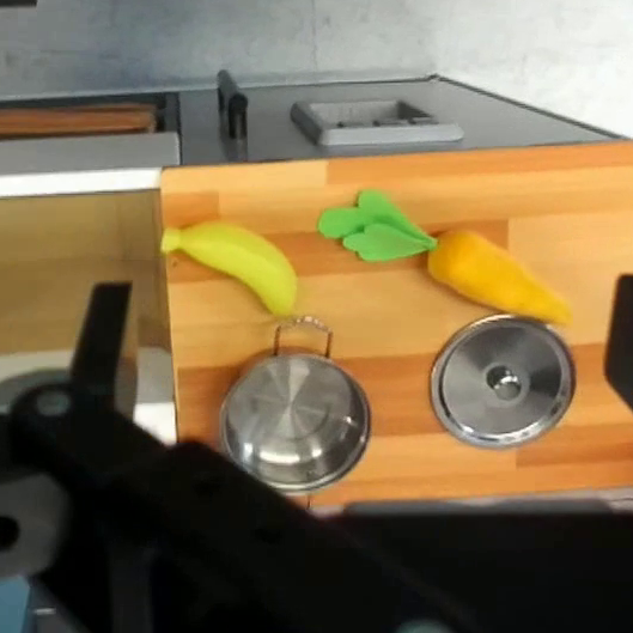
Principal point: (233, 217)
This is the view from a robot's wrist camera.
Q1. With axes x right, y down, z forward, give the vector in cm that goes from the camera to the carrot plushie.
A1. (16.5, 3.6, 54.9)

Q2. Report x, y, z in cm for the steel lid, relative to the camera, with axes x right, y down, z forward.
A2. (18.7, 13.1, 59.8)

